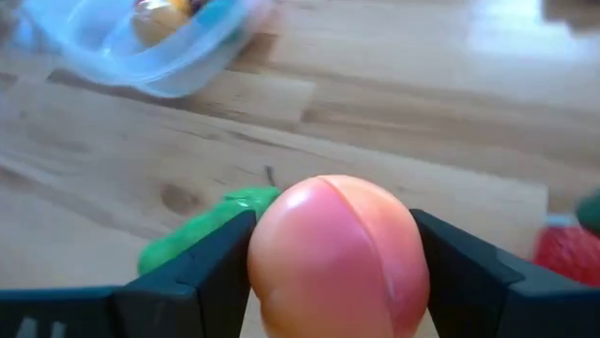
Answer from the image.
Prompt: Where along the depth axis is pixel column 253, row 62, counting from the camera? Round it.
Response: 25 cm

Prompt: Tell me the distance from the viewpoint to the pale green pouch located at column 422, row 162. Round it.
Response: I can't find the pale green pouch in this picture.

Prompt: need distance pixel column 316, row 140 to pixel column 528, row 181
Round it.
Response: 12 cm

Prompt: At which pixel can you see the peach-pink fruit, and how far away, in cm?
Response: column 335, row 256, 8 cm

